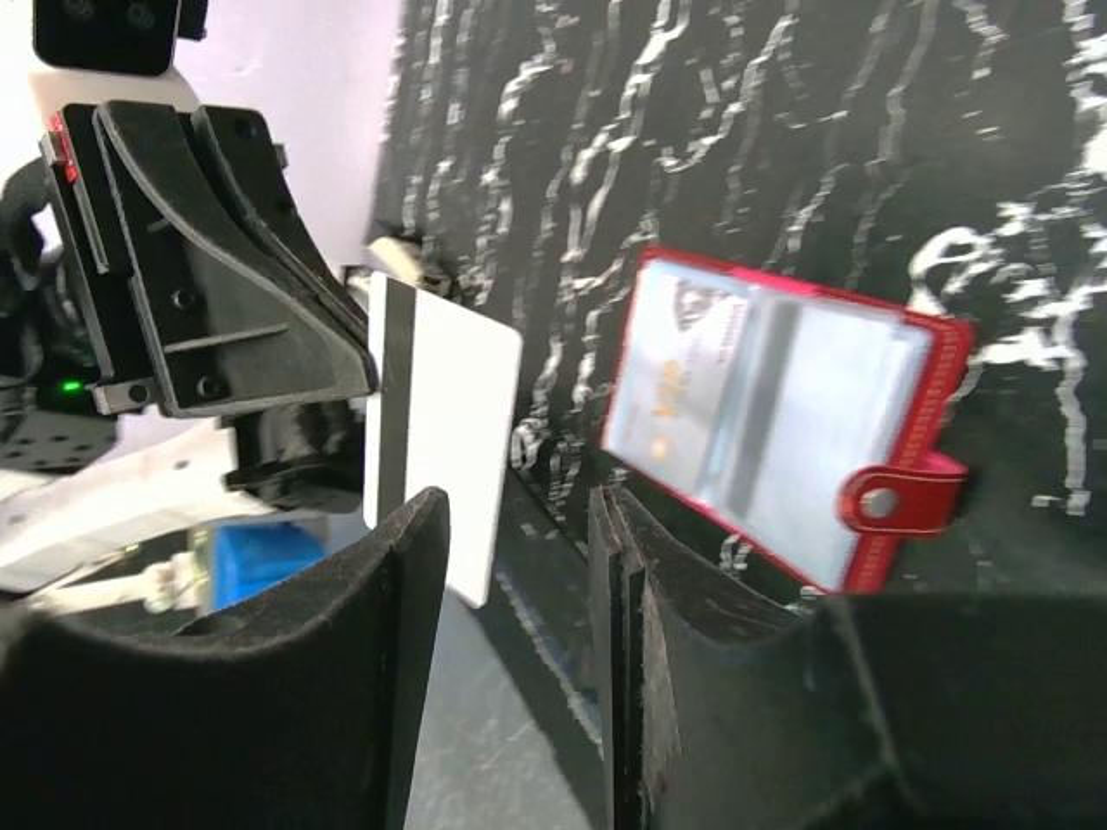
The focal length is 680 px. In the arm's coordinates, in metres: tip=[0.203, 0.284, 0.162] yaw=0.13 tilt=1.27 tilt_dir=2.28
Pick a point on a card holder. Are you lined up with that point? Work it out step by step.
Card holder: pixel (767, 388)
Going straight down, the gripper lands at: (900, 484)
Error right in the picture: about -0.045 m
Error up in the picture: about 0.035 m
Picture right, in the arm's axes = (cos(yaw), sin(yaw)) = (cos(0.13), sin(0.13)) = (0.992, 0.130)
Picture up, in the arm's axes = (-sin(yaw), cos(yaw)) = (-0.130, 0.992)
Move = error right * picture right + error up * picture up = -0.045 * (0.992, 0.130) + 0.035 * (-0.130, 0.992) = (-0.049, 0.029) m
Target = tip + move = (0.203, 0.284) + (-0.049, 0.029) = (0.154, 0.313) m
Length of the move = sqrt((-0.049)^2 + 0.029^2) = 0.057 m
Lined up (within 0.02 m)? 0.057 >= 0.02, so no
